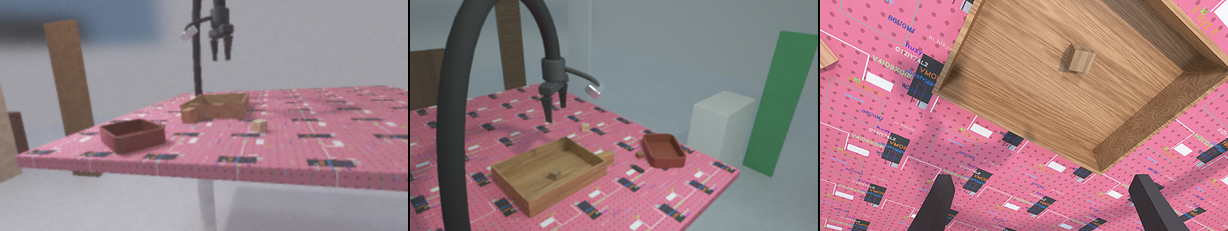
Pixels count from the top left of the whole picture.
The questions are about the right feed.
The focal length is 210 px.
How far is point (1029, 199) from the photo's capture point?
450mm

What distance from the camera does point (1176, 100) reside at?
0.269m

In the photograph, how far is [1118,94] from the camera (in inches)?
11.75

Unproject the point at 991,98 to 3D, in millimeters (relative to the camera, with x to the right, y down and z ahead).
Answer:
(-45, -24, 295)

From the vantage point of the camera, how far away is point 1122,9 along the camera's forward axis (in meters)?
0.236

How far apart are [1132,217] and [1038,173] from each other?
27.3 cm

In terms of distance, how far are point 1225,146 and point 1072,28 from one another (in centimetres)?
34.5

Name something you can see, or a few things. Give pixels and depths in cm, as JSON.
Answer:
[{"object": "block", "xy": [1080, 58], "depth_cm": 24.3}, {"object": "bin", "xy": [1075, 107], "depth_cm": 31.1}]

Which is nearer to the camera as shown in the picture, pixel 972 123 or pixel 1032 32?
pixel 1032 32

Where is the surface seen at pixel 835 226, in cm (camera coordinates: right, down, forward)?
(-45.0, 26.6, 50.9)

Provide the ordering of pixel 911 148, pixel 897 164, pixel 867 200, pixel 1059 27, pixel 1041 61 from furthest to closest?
pixel 867 200
pixel 897 164
pixel 911 148
pixel 1041 61
pixel 1059 27

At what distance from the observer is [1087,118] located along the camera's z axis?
1.058 feet

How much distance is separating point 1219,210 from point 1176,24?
49.1 cm

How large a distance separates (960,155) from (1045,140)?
6.44 inches

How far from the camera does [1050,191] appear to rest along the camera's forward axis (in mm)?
434

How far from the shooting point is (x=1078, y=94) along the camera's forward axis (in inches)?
11.75

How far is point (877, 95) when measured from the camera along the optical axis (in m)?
0.300

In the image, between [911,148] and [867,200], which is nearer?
[911,148]
